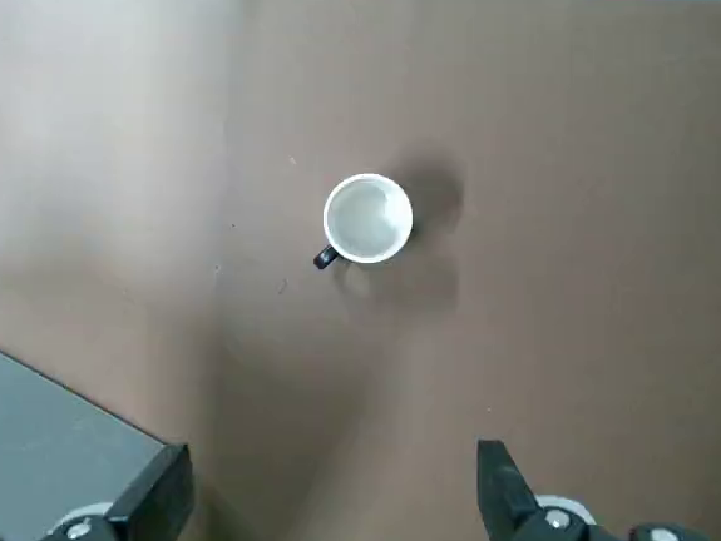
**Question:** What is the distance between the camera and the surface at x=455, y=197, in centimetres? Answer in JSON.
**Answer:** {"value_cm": 60.4}

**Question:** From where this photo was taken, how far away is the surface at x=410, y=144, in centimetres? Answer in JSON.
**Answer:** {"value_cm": 59.9}

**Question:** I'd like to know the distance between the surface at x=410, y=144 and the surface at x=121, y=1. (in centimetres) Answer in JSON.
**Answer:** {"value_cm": 38.7}

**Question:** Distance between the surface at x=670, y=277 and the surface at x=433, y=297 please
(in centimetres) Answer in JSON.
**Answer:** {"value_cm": 30.7}

